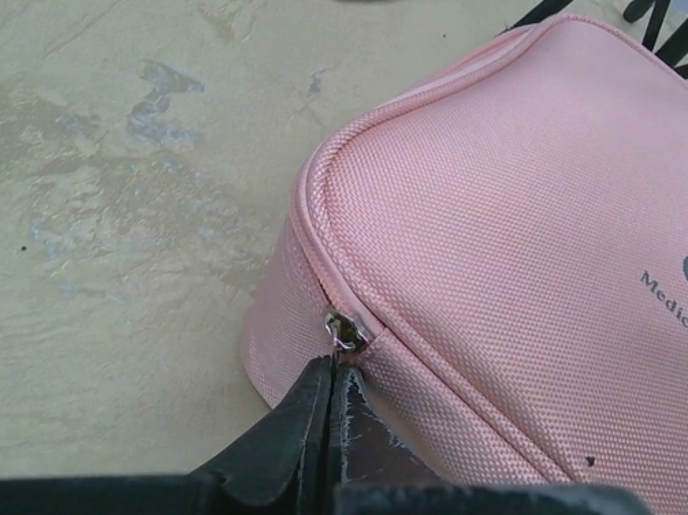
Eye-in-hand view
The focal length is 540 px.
(1) What's the depth of the spot at column 673, row 462 in this frame in meters? Digits only.
Solution: 0.138
(2) Find the distance between the spot at column 426, row 18 and the camera. (Unit: meters) Digits only.
Solution: 0.405
(3) What's the distance from my viewpoint to the spot at column 595, row 316 in meters? Digits only.
Solution: 0.153
